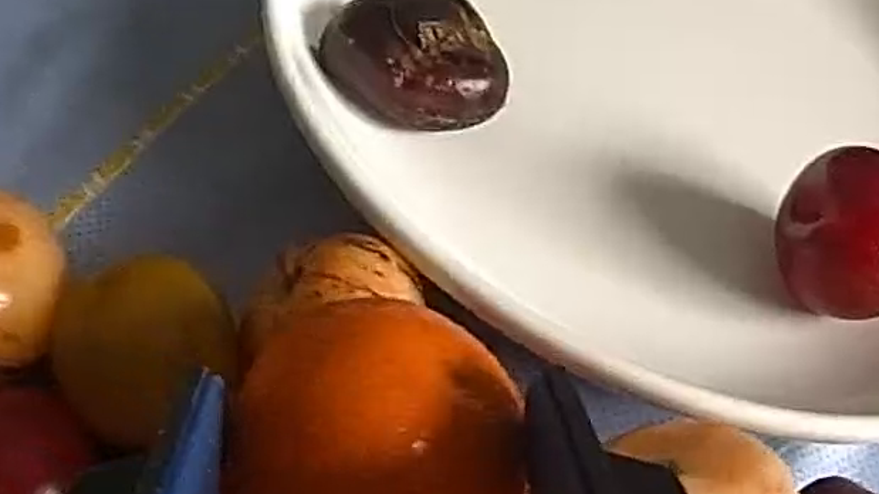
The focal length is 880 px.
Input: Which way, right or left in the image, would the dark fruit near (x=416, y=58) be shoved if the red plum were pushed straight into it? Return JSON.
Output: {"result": "left"}
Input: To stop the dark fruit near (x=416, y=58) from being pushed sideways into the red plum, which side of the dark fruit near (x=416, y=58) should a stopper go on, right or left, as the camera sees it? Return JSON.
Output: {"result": "right"}
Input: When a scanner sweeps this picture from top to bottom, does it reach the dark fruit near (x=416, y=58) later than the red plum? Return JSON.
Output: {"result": "no"}
